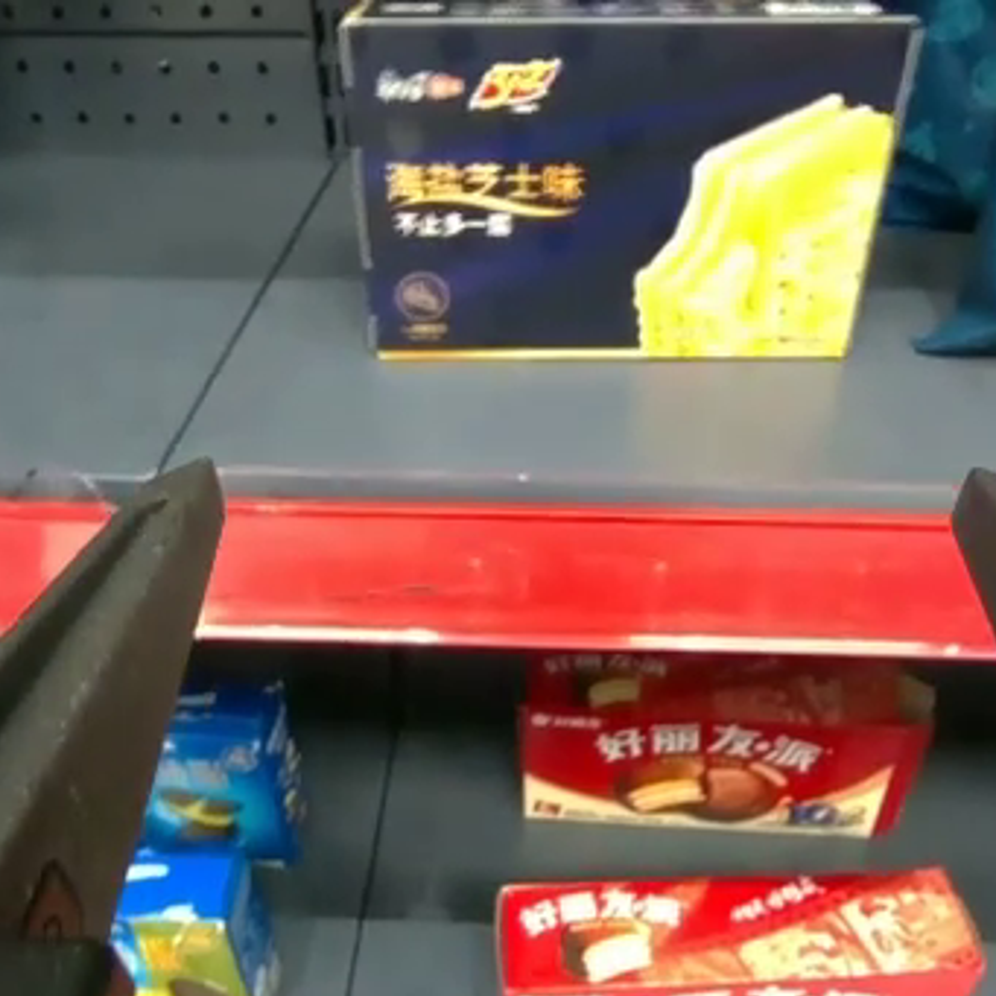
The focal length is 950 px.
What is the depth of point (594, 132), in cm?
28.2
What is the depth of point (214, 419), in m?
0.299
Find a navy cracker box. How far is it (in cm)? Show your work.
Pixel: (617, 179)
Endpoints: (354, 179), (883, 179)
Size in the image = 883 − 354 = 529 px
Physical size ≈ 16.5 cm
Distance from the camera = focal length × physical size ÷ size in the image = 950 × 16.5 ÷ 529 = 29.6 cm
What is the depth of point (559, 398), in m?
0.310
